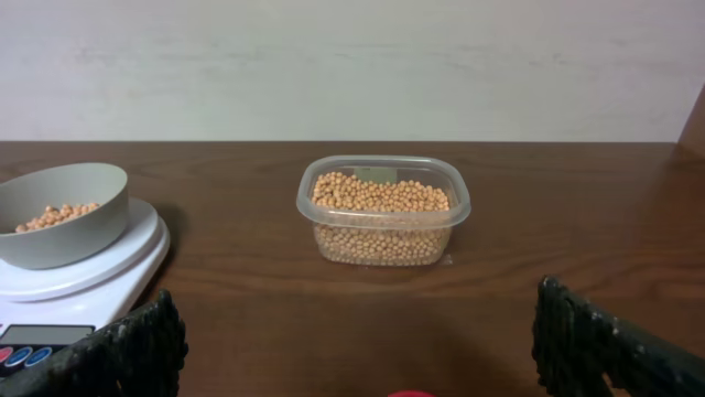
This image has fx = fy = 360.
<question>The bowl @ [89, 182] closer than 19 cm to the fingertips?</question>
<answer>No</answer>
<question>From fingertips to the scale @ [62, 301], what's the distance, in centimeters? Tell me briefly.</question>
<answer>About 30.9 cm.</answer>
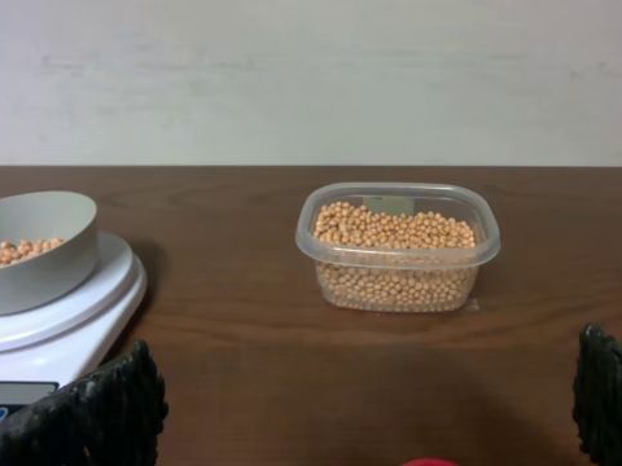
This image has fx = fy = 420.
<question>The bowl @ [52, 214] closer than 75 cm to the fingertips?</question>
<answer>Yes</answer>
<question>From fingertips to the scale @ [20, 354], what's the distance, in centimeters? Tell me briefly.</question>
<answer>About 30.9 cm.</answer>
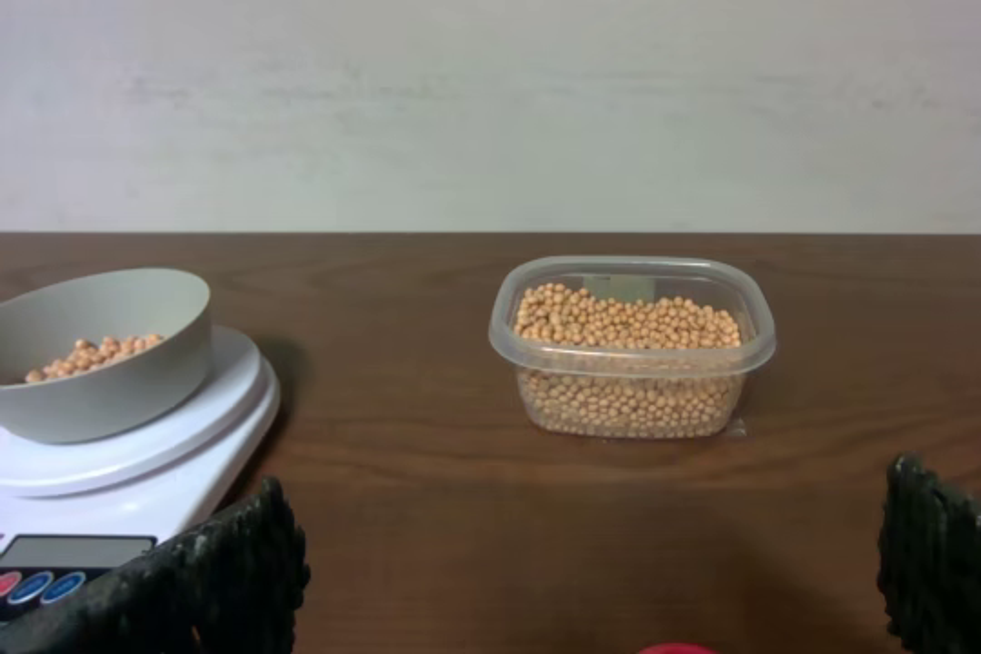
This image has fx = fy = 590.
<question>The scale @ [102, 496] closer than 10 cm to the fingertips?</question>
<answer>No</answer>
<question>From fingertips to the bowl @ [148, 300], what's the distance, in centimeters? Tell me briefly.</question>
<answer>About 37.7 cm.</answer>
